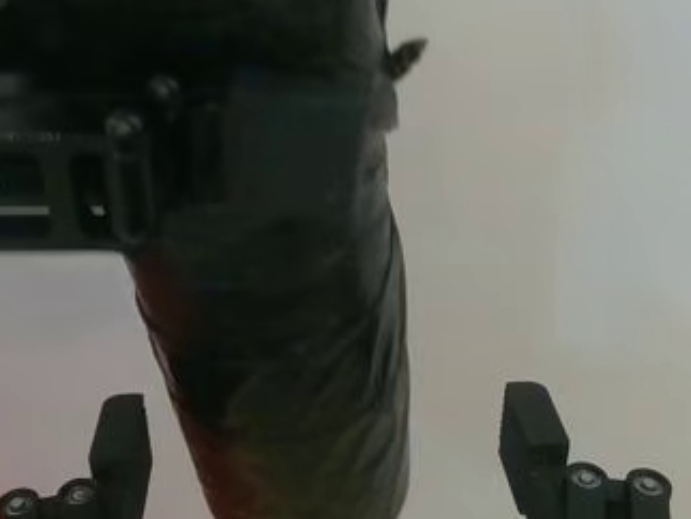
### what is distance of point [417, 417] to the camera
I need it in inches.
11.4 in

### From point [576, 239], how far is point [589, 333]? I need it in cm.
3.0 cm

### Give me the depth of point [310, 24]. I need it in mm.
99 mm

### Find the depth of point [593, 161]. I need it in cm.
24.2 cm

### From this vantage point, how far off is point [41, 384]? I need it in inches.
13.6 in

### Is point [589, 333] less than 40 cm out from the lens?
yes

